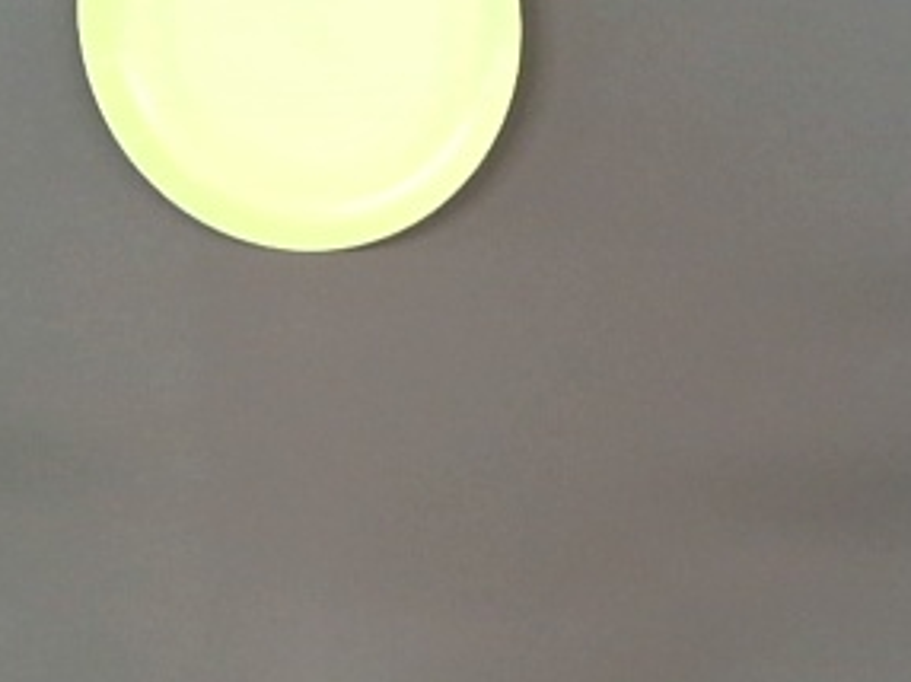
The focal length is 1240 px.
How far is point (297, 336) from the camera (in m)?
0.580
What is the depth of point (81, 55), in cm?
53.5
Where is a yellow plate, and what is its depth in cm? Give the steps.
Location: (297, 20)
Edge pixels: (78, 19), (523, 19)
Size in pixels = 523 - 78 = 445 px
True size ≈ 18.7 cm
Depth = focal length · true size / size in pixels = 1240 · 18.7 / 445 = 52.1 cm
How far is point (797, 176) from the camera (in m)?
0.546
